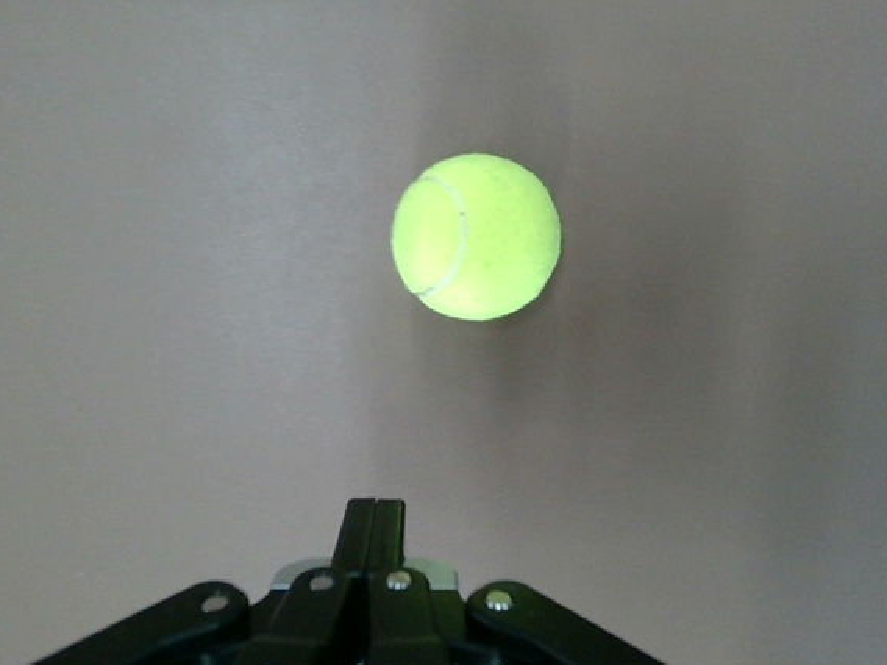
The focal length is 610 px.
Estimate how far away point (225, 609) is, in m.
0.107
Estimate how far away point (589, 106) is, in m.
0.262
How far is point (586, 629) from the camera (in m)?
0.101
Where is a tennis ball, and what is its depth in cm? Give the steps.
Location: (475, 234)
Edges: (391, 236), (559, 236)
Apparent size = 559 - 391 = 168 px
Physical size ≈ 6.2 cm
Distance = focal length * physical size / apparent size = 610 * 6.2 / 168 = 22.5 cm
